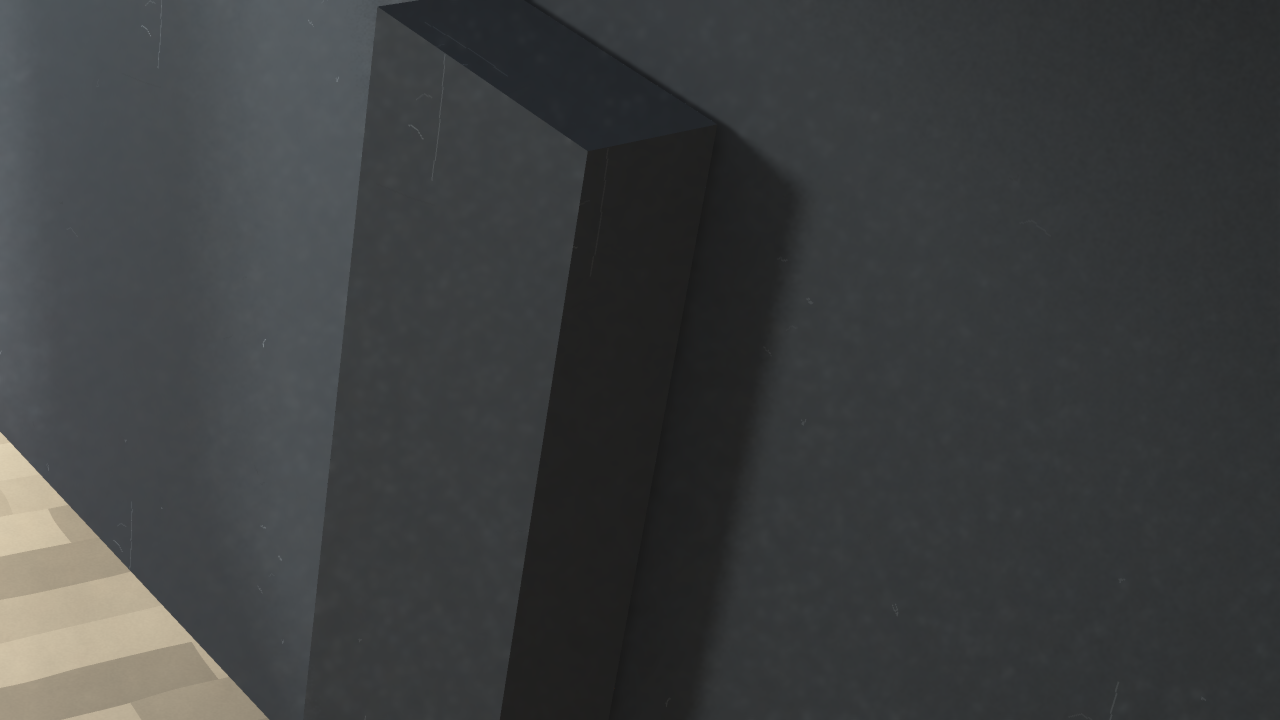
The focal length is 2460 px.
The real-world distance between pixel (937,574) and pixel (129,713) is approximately 36.3 cm.
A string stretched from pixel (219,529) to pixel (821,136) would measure 22.1 cm.
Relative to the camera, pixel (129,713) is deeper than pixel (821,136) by 30.9 cm.
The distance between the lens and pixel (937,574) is 35.7 cm.
